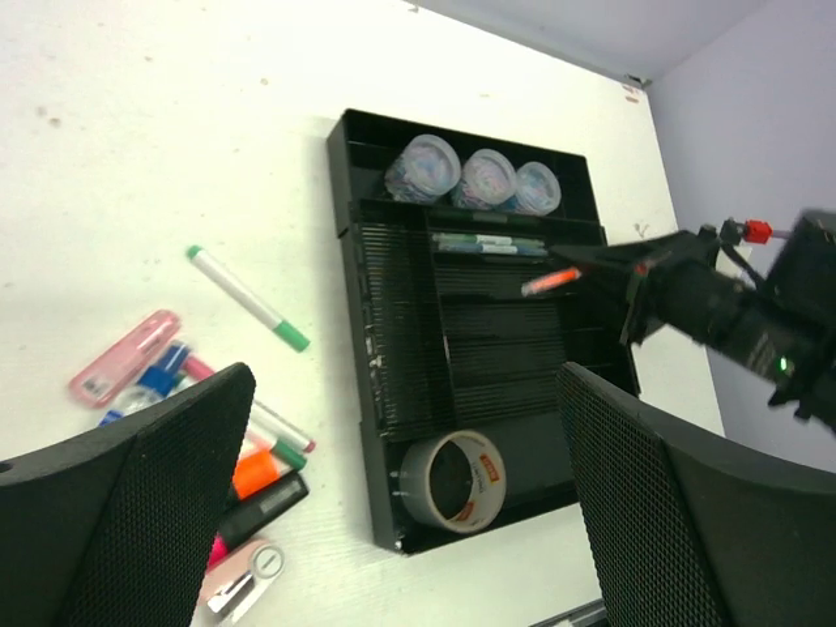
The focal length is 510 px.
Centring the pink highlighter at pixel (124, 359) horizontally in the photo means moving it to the right.
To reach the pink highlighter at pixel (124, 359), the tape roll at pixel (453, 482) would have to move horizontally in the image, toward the left.
